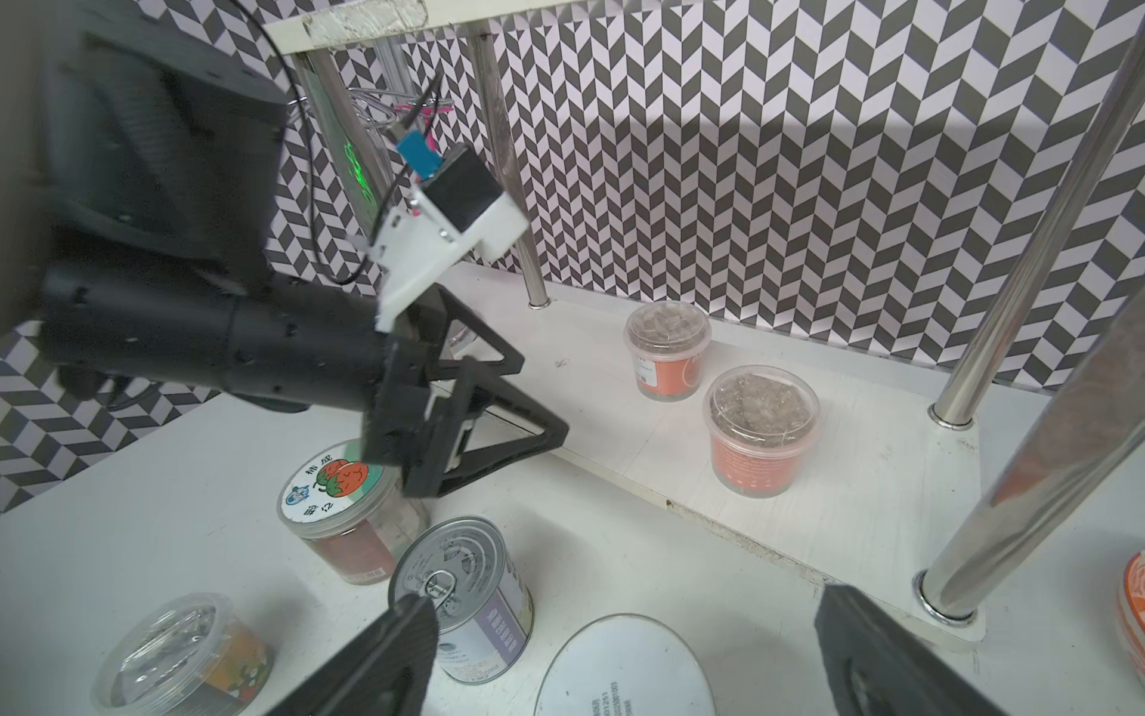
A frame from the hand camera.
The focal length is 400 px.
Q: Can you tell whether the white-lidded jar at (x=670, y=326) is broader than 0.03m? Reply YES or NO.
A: YES
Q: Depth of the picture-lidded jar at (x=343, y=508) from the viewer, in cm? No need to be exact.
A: 29cm
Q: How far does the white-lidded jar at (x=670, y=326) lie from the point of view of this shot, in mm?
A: 378mm
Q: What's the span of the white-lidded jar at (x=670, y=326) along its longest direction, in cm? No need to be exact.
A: 10cm
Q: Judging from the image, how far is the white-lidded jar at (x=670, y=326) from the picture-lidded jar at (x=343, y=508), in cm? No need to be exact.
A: 30cm
